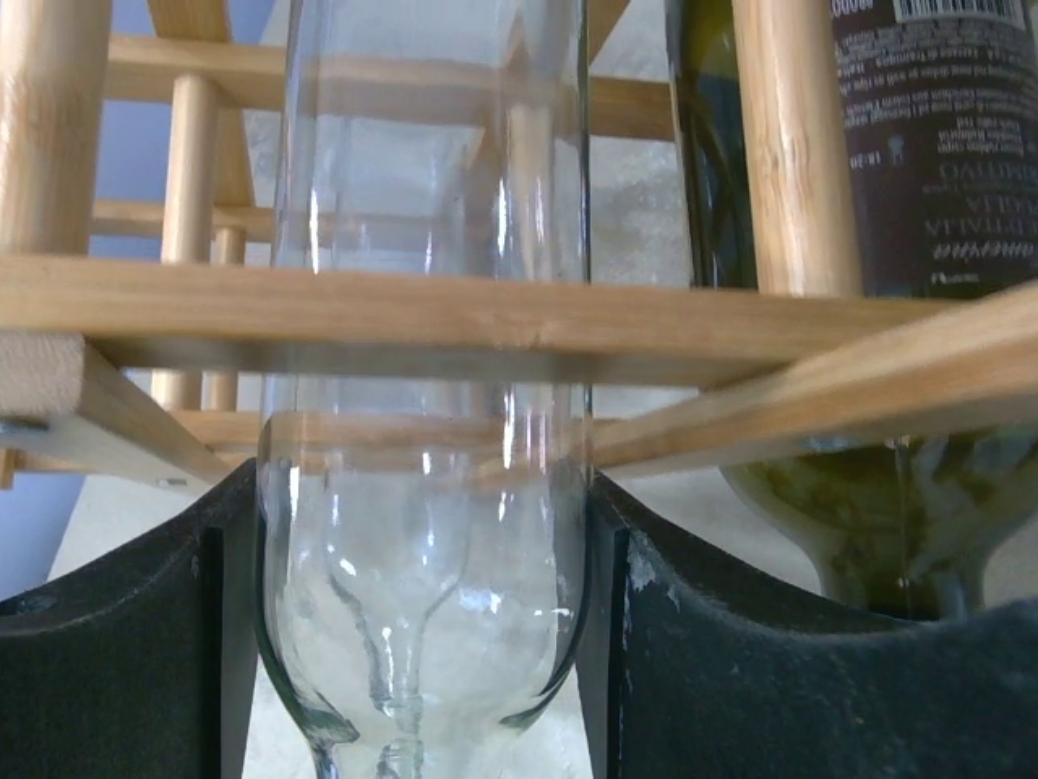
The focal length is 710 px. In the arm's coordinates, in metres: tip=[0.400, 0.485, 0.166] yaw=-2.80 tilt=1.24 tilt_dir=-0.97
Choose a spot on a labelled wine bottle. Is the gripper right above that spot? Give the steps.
Labelled wine bottle: pixel (897, 512)
Going straight down, the gripper lands at: (419, 473)
Error right in the picture ~ 0.081 m
Error up in the picture ~ -0.009 m
Picture right, in the arm's axes = (cos(yaw), sin(yaw)) = (cos(-2.80), sin(-2.80)) = (-0.942, -0.335)
Picture up, in the arm's axes = (-sin(yaw), cos(yaw)) = (0.335, -0.942)
Move = error right * picture right + error up * picture up = 0.081 * (-0.942, -0.335) + (-0.009) * (0.335, -0.942) = (-0.079, -0.019) m
Target = tip + move = (0.400, 0.485) + (-0.079, -0.019) = (0.321, 0.466) m
Distance to move = sqrt((-0.079)**2 + (-0.019)**2) = 0.081 m
Lined up (within 0.02 m)? 0.081 >= 0.02, so no
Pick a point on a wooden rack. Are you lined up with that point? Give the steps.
Wooden rack: pixel (20, 320)
Going straight down, the gripper lands at: (419, 473)
Error right in the picture ~ 0.015 m (measured in the arm's xy plane; from this camera angle, the point appears left of the landing spot)
Error up in the picture ~ 0.004 m
Picture right, in the arm's axes = (cos(yaw), sin(yaw)) = (cos(-2.80), sin(-2.80)) = (-0.942, -0.335)
Picture up, in the arm's axes = (-sin(yaw), cos(yaw)) = (0.335, -0.942)
Move = error right * picture right + error up * picture up = 0.015 * (-0.942, -0.335) + 0.004 * (0.335, -0.942) = (-0.013, -0.009) m
Target = tip + move = (0.400, 0.485) + (-0.013, -0.009) = (0.387, 0.476) m
Distance to move = sqrt((-0.013)**2 + (-0.009)**2) = 0.016 m
Lined up (within 0.02 m)? 0.016 < 0.02, so yes
